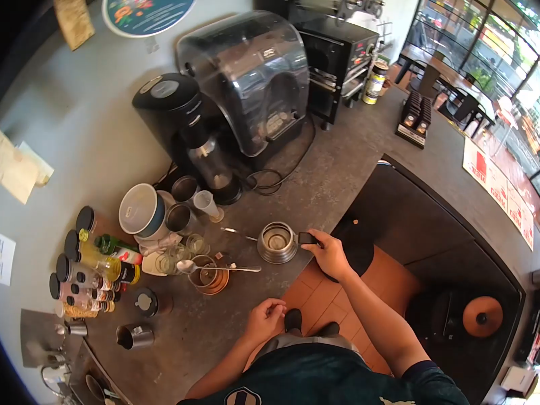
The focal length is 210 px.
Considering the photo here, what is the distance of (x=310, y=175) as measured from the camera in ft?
2.220

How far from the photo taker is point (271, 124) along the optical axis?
0.604 meters

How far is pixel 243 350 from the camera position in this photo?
1.176ft

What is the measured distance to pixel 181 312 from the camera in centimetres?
51.8

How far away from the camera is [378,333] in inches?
12.18

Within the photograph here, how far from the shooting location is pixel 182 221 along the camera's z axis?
1.666 ft

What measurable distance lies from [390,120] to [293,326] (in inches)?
51.16

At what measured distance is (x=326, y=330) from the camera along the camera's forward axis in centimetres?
113.4

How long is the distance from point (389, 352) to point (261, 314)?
0.966 ft

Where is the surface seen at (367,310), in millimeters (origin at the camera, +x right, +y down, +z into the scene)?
(196, 223, 349)

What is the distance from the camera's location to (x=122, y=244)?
549mm

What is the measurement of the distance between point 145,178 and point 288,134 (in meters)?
0.509

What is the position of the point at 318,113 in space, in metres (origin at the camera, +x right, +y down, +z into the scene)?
(0.182, -0.352, 0.750)

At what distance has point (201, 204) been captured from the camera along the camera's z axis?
540mm

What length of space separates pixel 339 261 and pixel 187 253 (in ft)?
1.302

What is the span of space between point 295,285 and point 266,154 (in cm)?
93.7

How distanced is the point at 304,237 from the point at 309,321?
39.12 inches

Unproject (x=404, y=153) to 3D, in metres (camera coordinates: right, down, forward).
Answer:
(0.529, -0.201, 0.681)
